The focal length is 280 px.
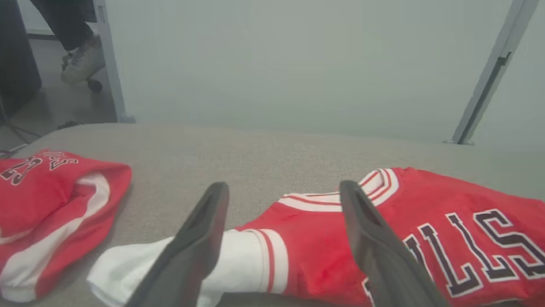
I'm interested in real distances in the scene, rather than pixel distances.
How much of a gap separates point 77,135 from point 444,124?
90.3 centimetres

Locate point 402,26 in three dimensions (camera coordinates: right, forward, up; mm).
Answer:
(321, 693, 314)

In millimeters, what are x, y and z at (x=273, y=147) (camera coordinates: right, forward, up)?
(2, 441, 8)

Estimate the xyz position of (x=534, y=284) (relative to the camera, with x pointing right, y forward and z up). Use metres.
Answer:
(0.201, 0.194, -0.100)

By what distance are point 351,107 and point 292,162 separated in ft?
1.551

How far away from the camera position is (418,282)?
0.061 metres

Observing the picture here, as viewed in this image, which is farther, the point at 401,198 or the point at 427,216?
the point at 401,198

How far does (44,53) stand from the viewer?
2.185 m

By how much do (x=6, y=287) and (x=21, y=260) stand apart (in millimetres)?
21

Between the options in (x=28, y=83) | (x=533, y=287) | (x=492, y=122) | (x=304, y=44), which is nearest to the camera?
(x=533, y=287)

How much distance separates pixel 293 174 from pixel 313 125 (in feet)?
1.601

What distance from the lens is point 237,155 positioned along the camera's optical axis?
0.413 m

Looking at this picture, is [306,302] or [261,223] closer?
[306,302]

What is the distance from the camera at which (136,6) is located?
69.4cm

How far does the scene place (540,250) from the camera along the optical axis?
19.9 cm

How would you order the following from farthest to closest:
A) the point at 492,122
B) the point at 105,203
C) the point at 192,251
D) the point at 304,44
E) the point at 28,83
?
1. the point at 28,83
2. the point at 492,122
3. the point at 304,44
4. the point at 105,203
5. the point at 192,251

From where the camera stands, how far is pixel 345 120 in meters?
0.823

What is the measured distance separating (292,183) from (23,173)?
271mm

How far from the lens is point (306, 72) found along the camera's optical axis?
759mm

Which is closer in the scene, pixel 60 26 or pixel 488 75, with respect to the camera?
pixel 488 75

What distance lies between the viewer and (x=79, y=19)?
56.37 inches

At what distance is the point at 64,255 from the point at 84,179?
0.081m

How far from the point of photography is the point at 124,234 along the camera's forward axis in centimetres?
27.3
